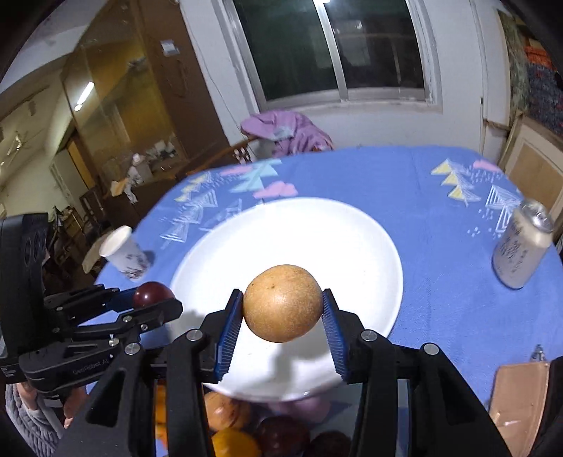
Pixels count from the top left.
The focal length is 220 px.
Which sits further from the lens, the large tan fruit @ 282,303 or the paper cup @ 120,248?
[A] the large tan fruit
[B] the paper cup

B

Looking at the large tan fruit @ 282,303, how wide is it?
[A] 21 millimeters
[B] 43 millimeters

B

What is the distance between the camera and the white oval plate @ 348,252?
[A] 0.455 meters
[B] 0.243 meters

B

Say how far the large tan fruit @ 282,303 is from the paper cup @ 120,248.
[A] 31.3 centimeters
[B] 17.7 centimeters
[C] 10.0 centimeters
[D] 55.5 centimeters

A

